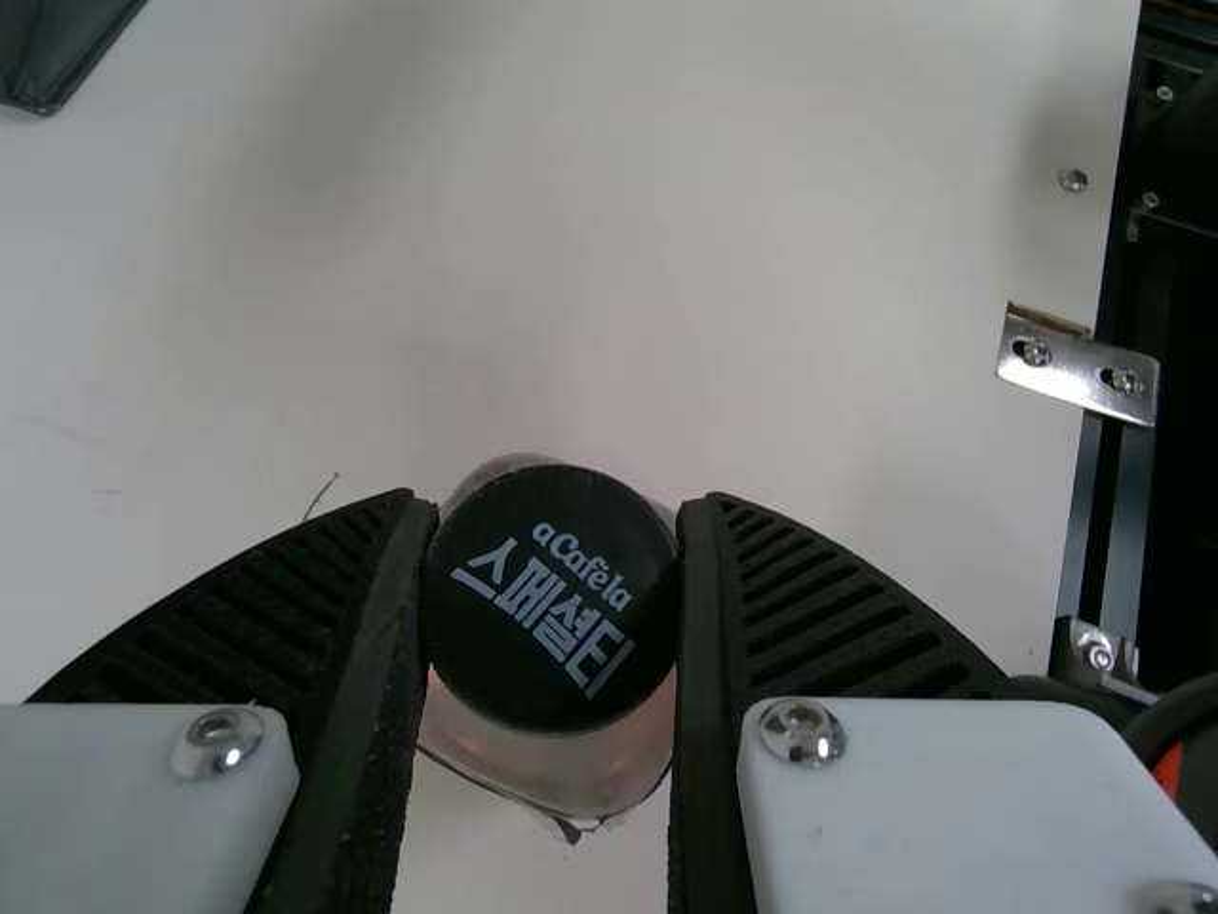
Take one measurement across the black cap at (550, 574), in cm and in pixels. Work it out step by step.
Real size ≈ 3.8 cm
Endpoints: (550, 465), (550, 732)
Apparent size = 732 - 465 = 267 px
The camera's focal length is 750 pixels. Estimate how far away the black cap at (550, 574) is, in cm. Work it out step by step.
Depth = focal length × real size / apparent size = 750 × 3.8 / 267 = 10.7 cm
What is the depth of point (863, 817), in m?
0.06
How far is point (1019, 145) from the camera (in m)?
0.36
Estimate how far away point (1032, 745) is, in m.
0.07
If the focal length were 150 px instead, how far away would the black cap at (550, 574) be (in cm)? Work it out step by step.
Depth = focal length × real size / apparent size = 150 × 3.8 / 267 = 2.1 cm
